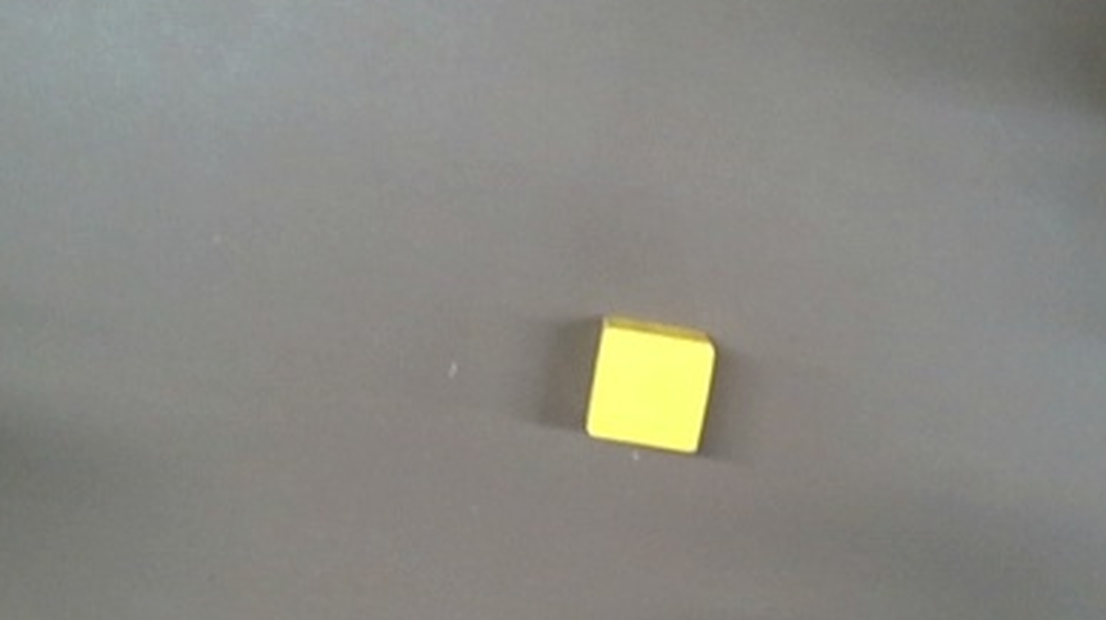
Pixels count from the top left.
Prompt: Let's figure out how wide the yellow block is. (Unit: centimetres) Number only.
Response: 4.9

